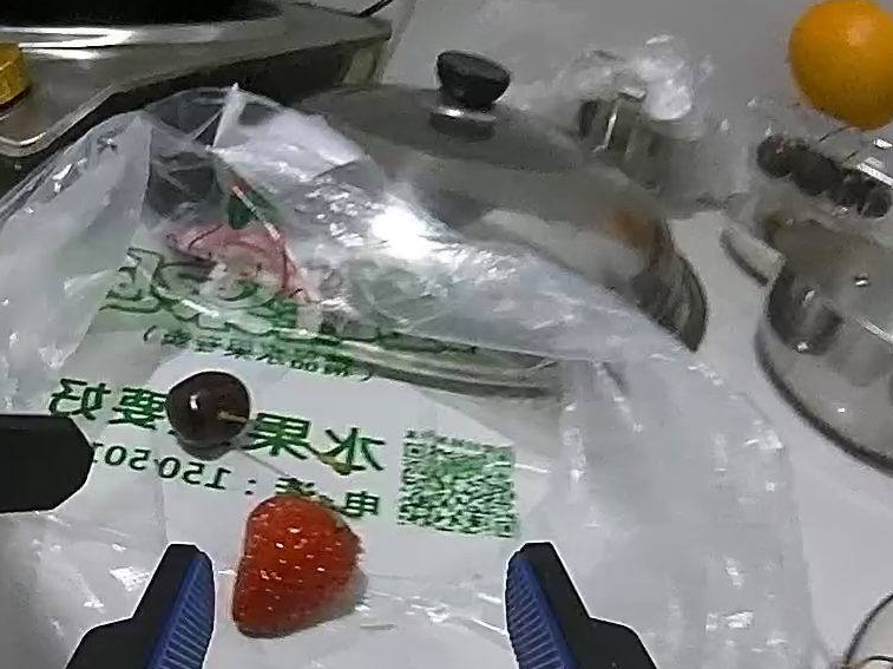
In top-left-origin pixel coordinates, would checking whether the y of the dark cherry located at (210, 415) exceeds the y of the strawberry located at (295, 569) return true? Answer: no
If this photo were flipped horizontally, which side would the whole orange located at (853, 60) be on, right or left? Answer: left
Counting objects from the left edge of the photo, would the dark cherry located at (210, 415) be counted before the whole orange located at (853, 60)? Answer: yes
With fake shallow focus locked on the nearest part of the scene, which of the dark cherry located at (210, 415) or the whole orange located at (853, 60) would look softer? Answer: the whole orange
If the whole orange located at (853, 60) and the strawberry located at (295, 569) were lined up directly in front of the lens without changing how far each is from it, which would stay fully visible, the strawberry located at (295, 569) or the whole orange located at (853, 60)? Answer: the strawberry
